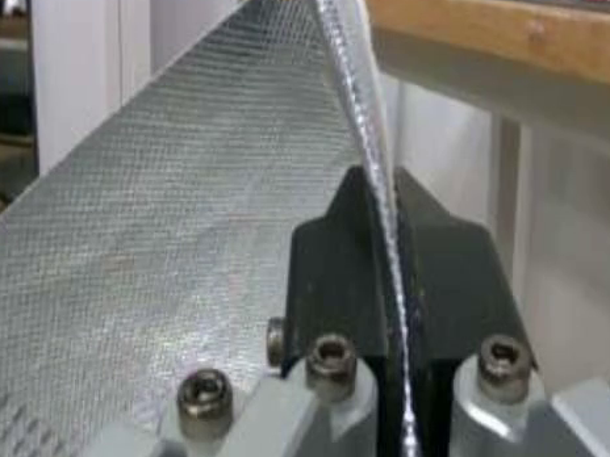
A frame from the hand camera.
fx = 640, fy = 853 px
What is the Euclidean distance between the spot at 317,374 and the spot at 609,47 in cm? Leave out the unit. 22.8
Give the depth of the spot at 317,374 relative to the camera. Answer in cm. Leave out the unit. 9.3
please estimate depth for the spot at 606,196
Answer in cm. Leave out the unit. 106.8
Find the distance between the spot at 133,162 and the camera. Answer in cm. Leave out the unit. 16.8
